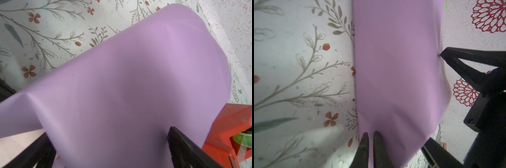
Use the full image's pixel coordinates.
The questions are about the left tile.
The dispenser at (232, 128) is positioned to the gripper's right.
The remaining forward travel before the fingers are even with the dispenser at (232, 128) is 6.7 cm.
